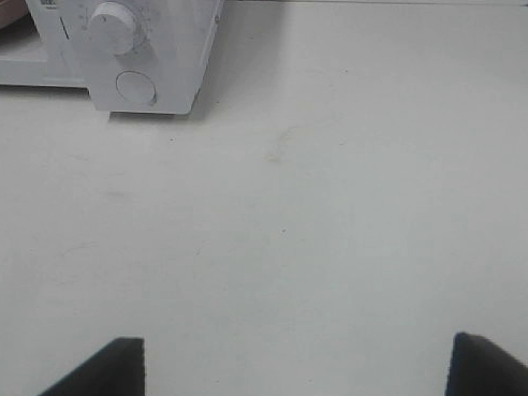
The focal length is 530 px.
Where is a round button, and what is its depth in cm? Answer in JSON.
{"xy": [135, 85], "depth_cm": 48.9}
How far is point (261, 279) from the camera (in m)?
0.41
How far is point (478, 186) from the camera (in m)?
0.47
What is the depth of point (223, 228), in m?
0.44
